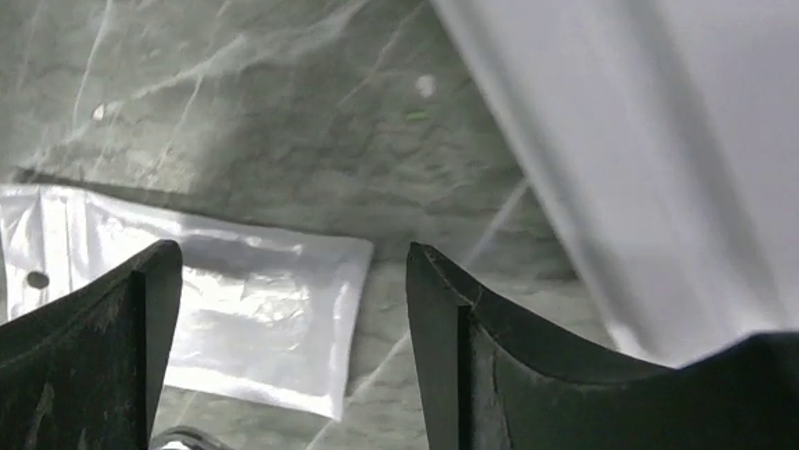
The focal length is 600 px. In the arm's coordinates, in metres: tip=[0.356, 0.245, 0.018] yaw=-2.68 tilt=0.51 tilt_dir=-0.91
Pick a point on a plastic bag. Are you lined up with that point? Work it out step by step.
Plastic bag: at (273, 281)
Where the gripper would land: (297, 243)
Offset right in the picture: about -0.007 m
Offset up in the picture: about -0.011 m
Picture right, in the arm's axes = (cos(yaw), sin(yaw)) = (cos(-2.68), sin(-2.68)) = (-0.895, -0.445)
Picture up, in the arm's axes = (-sin(yaw), cos(yaw)) = (0.445, -0.895)
Move = offset right * picture right + offset up * picture up = -0.007 * (-0.895, -0.445) + (-0.011) * (0.445, -0.895) = (0.001, 0.013) m
Target = tip + move = (0.356, 0.245) + (0.001, 0.013) = (0.357, 0.258) m
Distance to move = sqrt(0.001^2 + 0.013^2) = 0.013 m
Lined up (within 0.02 m)? 0.013 < 0.02, so yes
